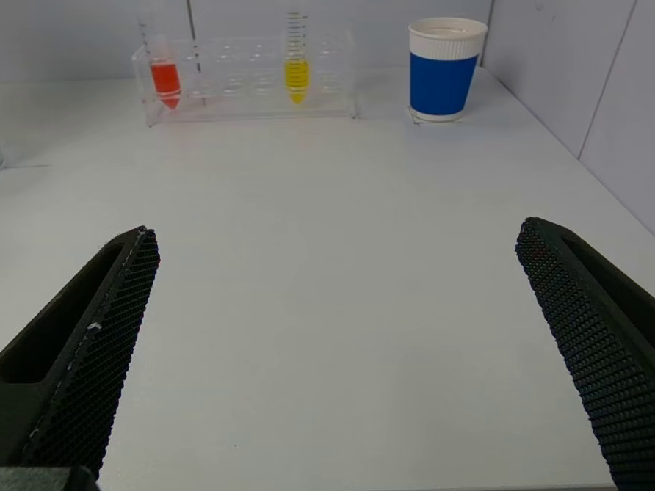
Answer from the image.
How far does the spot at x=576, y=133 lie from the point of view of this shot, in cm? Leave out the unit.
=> 46.1
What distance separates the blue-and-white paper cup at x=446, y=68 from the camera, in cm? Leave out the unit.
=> 48.5
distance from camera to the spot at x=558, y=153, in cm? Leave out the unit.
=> 47.0
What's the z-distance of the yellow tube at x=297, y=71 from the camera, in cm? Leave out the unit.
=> 51.7
